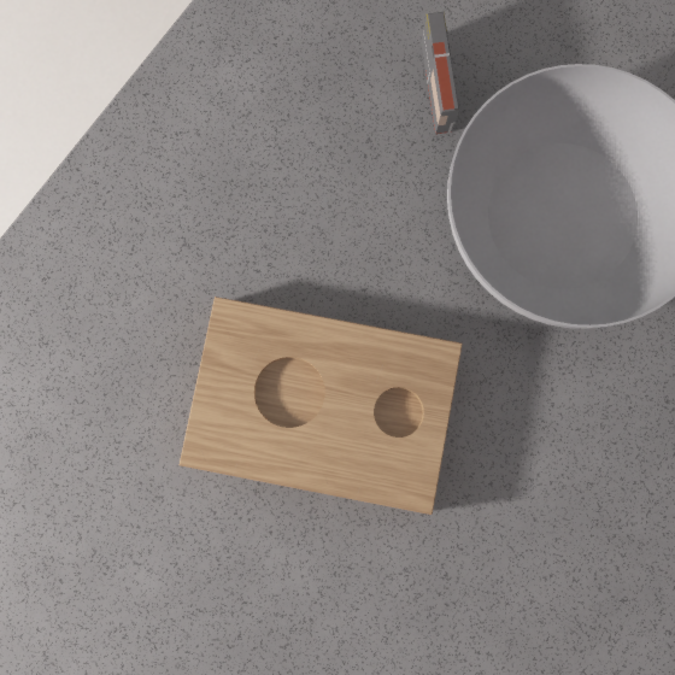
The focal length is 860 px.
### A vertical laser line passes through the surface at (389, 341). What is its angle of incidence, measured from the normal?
0 degrees

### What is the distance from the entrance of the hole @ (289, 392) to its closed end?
0.7 cm

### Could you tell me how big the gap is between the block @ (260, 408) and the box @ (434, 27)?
13.2 cm

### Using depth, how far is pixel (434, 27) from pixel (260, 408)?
25.0 cm

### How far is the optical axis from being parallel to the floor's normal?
7 degrees

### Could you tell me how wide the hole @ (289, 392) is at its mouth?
4.2 cm

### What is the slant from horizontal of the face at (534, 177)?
0 degrees

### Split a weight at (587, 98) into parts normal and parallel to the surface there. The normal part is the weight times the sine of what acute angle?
32 degrees

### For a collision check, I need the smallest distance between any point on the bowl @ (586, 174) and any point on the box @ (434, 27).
1.2 cm

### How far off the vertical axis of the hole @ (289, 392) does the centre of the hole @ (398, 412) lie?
6.5 cm

